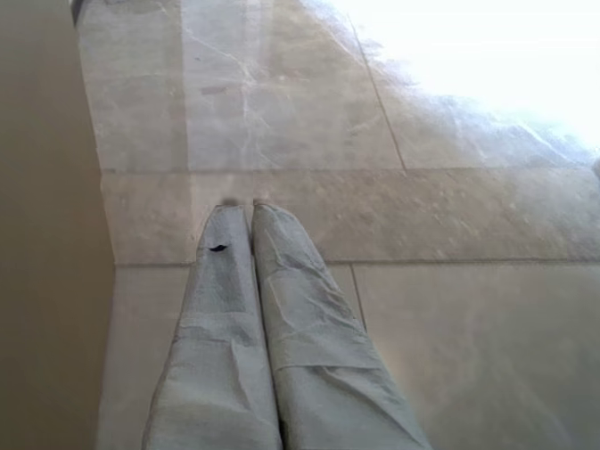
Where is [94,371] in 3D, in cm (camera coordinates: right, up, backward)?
(-27.7, -19.8, -74.5)

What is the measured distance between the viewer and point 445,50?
158.5cm

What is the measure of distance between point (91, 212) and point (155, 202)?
0.322 m

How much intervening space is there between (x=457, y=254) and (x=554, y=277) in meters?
0.156

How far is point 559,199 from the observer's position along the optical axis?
119.9cm

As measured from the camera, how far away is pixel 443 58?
1.554 m

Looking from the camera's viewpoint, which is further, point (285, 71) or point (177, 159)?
point (285, 71)

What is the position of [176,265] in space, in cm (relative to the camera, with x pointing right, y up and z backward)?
(-21.2, -6.9, -98.0)

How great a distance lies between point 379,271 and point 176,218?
371 millimetres

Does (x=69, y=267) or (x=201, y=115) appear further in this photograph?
(x=201, y=115)

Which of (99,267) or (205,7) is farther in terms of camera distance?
(205,7)

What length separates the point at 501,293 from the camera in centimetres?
101.3

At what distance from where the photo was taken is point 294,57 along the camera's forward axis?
151.3 cm

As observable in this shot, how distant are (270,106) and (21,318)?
0.966 m

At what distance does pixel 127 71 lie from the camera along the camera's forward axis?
1410mm

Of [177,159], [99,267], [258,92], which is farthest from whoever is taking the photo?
[258,92]

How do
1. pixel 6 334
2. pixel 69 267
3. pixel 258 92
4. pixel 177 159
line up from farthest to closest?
pixel 258 92, pixel 177 159, pixel 69 267, pixel 6 334

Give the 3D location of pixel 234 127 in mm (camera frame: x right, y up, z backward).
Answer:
(-145, 211, -1274)

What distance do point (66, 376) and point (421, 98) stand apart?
1.074 metres

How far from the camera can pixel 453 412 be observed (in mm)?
845

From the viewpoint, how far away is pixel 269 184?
1152 mm

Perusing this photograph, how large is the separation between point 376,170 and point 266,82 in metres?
0.386

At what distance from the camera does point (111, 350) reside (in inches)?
32.99
